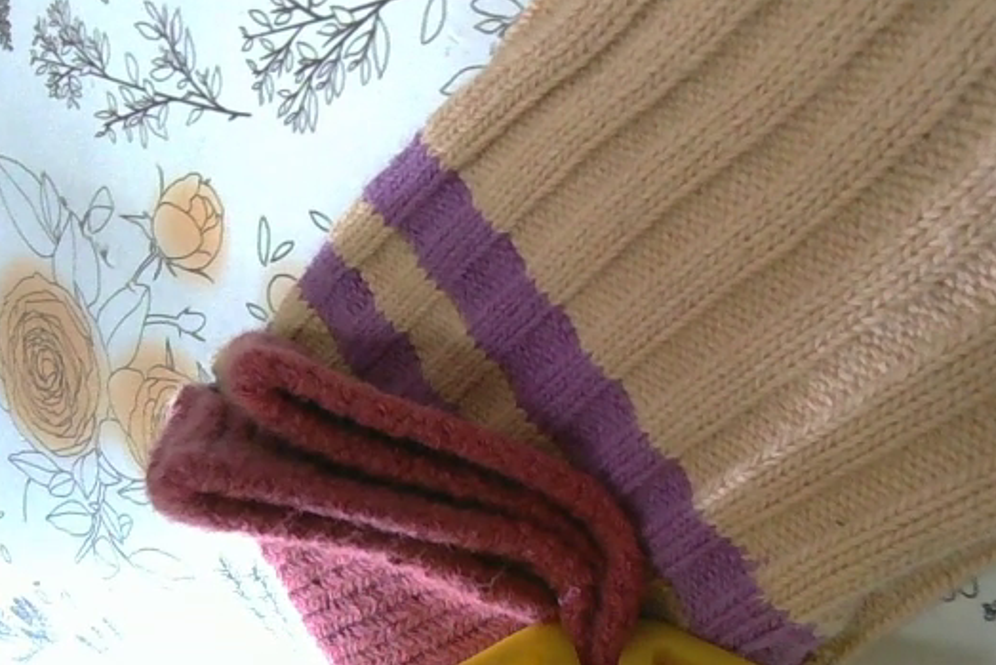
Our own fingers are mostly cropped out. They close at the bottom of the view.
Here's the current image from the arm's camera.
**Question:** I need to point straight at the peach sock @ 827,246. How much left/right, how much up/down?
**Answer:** Right by 2.1 centimetres, up by 5.3 centimetres.

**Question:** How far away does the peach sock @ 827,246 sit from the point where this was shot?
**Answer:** Approximately 7.0 centimetres.

